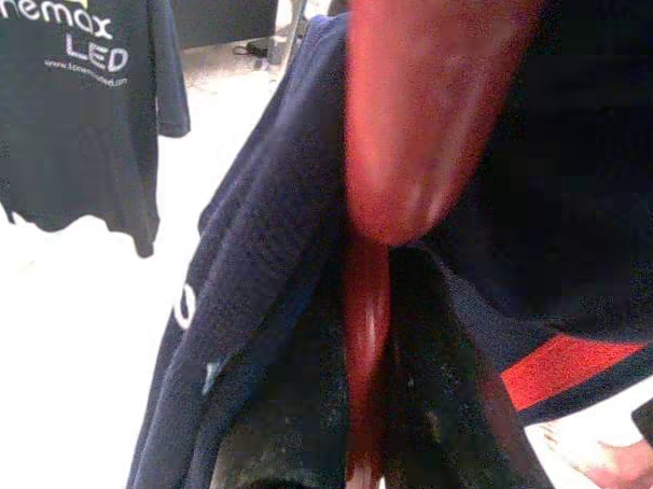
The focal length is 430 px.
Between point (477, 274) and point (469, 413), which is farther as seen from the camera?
point (477, 274)

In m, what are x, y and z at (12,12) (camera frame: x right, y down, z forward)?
(-0.428, -0.316, 0.583)

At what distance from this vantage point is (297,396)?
0.056 m

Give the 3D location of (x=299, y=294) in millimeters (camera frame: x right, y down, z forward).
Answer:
(-4, 7, 63)

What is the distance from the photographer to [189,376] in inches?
2.52

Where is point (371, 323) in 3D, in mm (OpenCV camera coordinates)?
(7, 12, 65)

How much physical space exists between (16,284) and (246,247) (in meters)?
1.023

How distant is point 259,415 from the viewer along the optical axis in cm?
5.6

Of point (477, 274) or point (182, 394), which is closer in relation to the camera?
point (182, 394)

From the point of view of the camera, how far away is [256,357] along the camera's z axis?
6.1 centimetres

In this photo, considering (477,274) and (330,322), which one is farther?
(477,274)

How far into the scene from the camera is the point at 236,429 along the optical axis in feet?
0.185

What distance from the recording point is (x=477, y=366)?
60 mm

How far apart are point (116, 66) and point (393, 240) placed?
2.305ft

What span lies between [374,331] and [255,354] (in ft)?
0.059

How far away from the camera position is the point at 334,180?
61mm

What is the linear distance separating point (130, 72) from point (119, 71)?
0.017 m

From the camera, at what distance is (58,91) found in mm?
647

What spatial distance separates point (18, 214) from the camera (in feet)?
2.732
